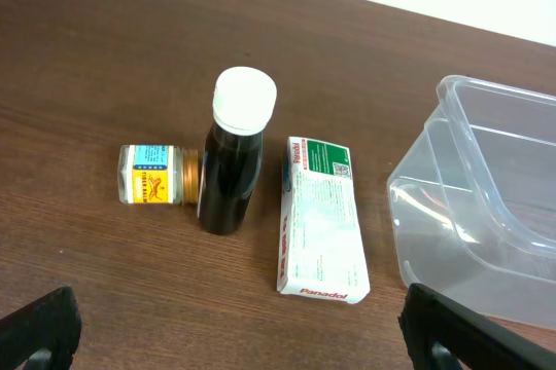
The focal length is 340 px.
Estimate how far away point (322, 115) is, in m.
0.34
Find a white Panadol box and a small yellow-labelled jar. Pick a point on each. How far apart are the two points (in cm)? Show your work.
White Panadol box: pixel (319, 218), depth ≈ 22.4 cm
Small yellow-labelled jar: pixel (158, 176), depth ≈ 21.1 cm
Offset across the image ≈ 10.8 cm
Depth offset = 22.4 − 21.1 = 1.3 cm
Total distance = √(offset across the image² + depth offset²) = √(10.8² + 1.3²) = 10.9 cm
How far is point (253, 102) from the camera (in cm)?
15.9
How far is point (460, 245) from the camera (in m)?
0.19
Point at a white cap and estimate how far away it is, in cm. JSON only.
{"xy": [244, 100], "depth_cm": 15.9}
